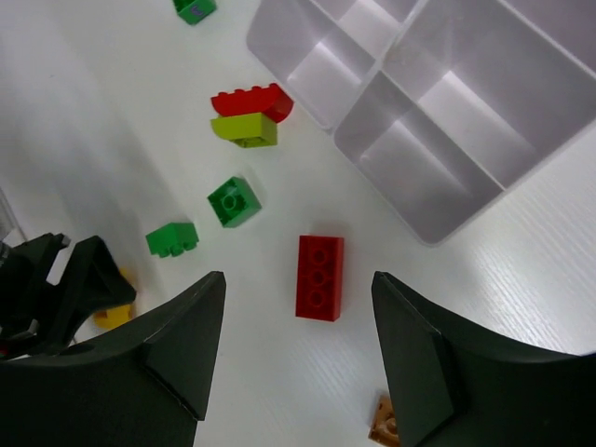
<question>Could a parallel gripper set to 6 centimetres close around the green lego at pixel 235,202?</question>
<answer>Yep</answer>
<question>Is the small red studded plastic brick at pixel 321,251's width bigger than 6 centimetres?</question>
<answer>Nope</answer>
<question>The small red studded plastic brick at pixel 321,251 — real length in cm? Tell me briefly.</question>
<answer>6.3 centimetres or so.</answer>
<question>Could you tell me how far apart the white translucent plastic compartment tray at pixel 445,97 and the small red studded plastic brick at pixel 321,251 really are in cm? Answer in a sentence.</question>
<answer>It's about 14.7 centimetres.</answer>
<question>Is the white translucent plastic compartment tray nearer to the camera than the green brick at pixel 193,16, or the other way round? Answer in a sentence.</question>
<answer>The white translucent plastic compartment tray is closer to the camera.</answer>
